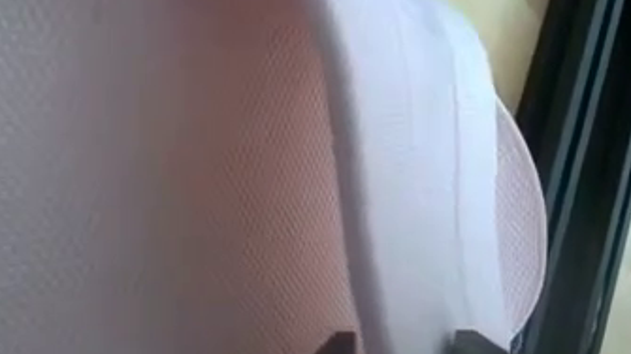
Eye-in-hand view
Q1. What is the distance that the fingertips are from the pink slide @ (404, 337) (centimetres)? Number only.
A1. 1.9

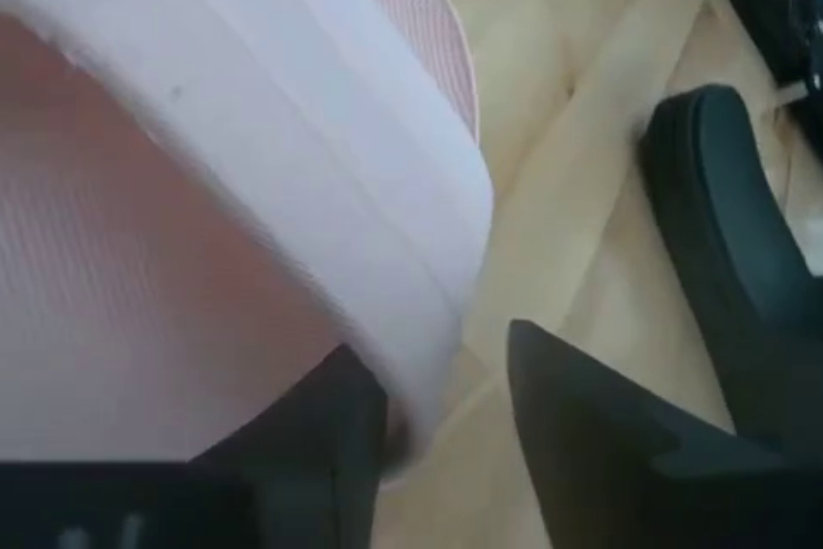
Q2. What is the distance that the fingertips are from the wide strap @ (371, 302) (centimetres)? Number only.
A2. 2.6

